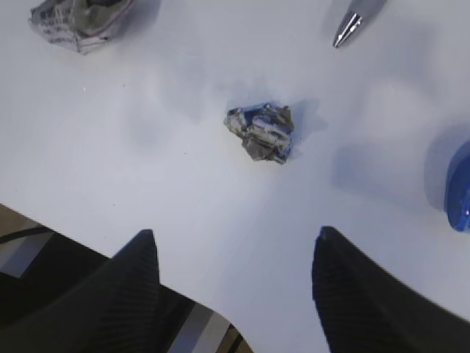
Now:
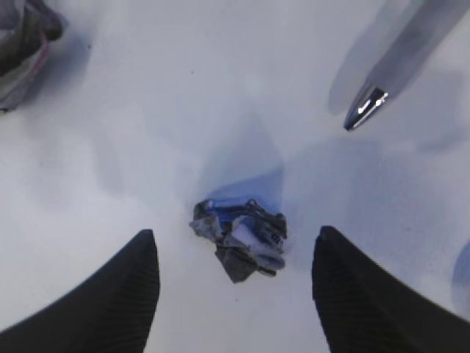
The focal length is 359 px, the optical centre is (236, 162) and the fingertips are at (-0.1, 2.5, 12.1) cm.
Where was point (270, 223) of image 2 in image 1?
[279, 115]
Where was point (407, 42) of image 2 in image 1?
out of view
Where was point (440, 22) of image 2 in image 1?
out of view
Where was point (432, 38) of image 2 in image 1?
out of view
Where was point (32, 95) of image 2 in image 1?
[122, 32]
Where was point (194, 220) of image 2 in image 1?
[227, 116]
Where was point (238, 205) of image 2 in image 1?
[258, 108]
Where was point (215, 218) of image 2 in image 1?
[241, 113]
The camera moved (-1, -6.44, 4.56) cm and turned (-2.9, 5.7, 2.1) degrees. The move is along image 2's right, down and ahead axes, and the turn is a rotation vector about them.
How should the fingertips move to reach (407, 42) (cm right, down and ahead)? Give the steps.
Same point in image 1: out of view, so can't triangulate
Estimated depth ≈ 10.7 cm
Right of the camera = (x − centre x) × depth / focal length = (407 − 236) × 10.7 / 359 = 5.1 cm
Down from the camera = (y − centre y) × depth / focal length = (42 − 162) × 10.7 / 359 = -3.6 cm
Offset = (right, down, depth) − fingertips = (5.1, -3.6, 10.7) − (-0.1, 2.5, 12.1) = (5.2, -6.1, -1.4) cm
Is that point where the fingertips would close? no
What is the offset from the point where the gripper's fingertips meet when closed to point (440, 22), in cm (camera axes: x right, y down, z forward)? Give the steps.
Same point in image 1: out of view, so can't triangulate
Estimated depth ≈ 10.5 cm
Right of the camera = (x − centre x) × depth / focal length = (440 − 236) × 10.5 / 359 = 6.0 cm
Down from the camera = (y − centre y) × depth / focal length = (22 − 162) × 10.5 / 359 = -4.1 cm
Offset = (right, down, depth) − fingertips = (6.0, -4.1, 10.5) − (-0.1, 2.5, 12.1) = (6.1, -6.6, -1.6) cm
Is that point where the fingertips would close? no
